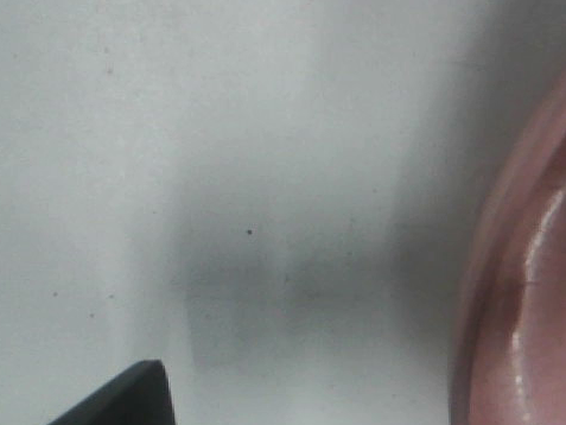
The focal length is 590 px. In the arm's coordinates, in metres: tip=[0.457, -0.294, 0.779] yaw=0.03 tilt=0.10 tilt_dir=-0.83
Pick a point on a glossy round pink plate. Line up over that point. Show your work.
Glossy round pink plate: pixel (563, 274)
Spot straight below the gripper: (365, 340)
Offset right in the picture ≈ 0.044 m
Offset up in the picture ≈ 0.018 m
Picture right, in the arm's axes = (cos(yaw), sin(yaw)) = (cos(0.03), sin(0.03)) = (1.000, 0.030)
Picture up, in the arm's axes = (-sin(yaw), cos(yaw)) = (-0.030, 1.000)
Move = offset right * picture right + offset up * picture up = 0.044 * (1.000, 0.030) + 0.018 * (-0.030, 1.000) = (0.043, 0.019) m
New position = tip + move = (0.457, -0.294) + (0.043, 0.019) = (0.500, -0.275) m
Distance to move = sqrt(0.043^2 + 0.019^2) = 0.047 m
Lined up to begin with (within 0.02 m)? 0.047 >= 0.02, so no
